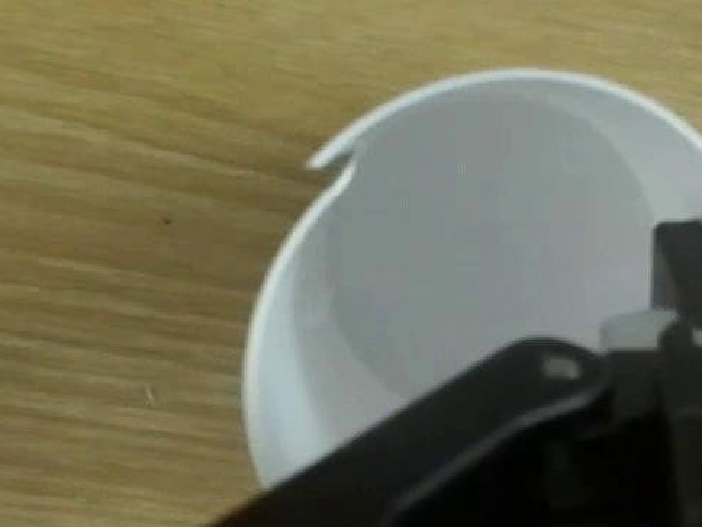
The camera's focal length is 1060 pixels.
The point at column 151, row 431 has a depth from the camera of 222 mm.
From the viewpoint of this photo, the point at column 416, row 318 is 204 mm away.
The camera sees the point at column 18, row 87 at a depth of 206 mm.
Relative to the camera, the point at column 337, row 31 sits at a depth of 202 mm.
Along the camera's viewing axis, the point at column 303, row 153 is 208 mm out.
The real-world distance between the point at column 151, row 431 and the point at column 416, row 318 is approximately 58 mm.
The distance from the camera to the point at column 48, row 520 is 227 mm.
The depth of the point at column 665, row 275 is 151 mm.
